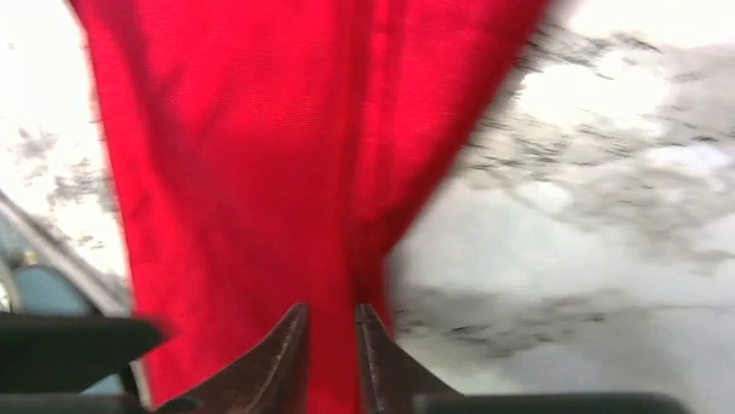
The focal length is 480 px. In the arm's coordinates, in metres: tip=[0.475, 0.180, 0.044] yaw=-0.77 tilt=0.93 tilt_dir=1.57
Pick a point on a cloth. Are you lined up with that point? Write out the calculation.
Cloth: pixel (290, 103)
Going straight down, the gripper lands at: (366, 300)
Error right in the image ~ -0.028 m
Error up in the image ~ 0.065 m
Image right, in the arm's axes = (cos(yaw), sin(yaw)) = (cos(-0.77), sin(-0.77)) = (0.718, -0.696)
Image up, in the arm's axes = (-sin(yaw), cos(yaw)) = (0.696, 0.718)
Move = error right * image right + error up * image up = -0.028 * (0.718, -0.696) + 0.065 * (0.696, 0.718) = (0.025, 0.066) m
New position = tip + move = (0.475, 0.180) + (0.025, 0.066) = (0.500, 0.246) m
Distance to move = sqrt(0.025**2 + 0.066**2) = 0.071 m
Lined up (within 0.02 m)? 0.071 >= 0.02, so no
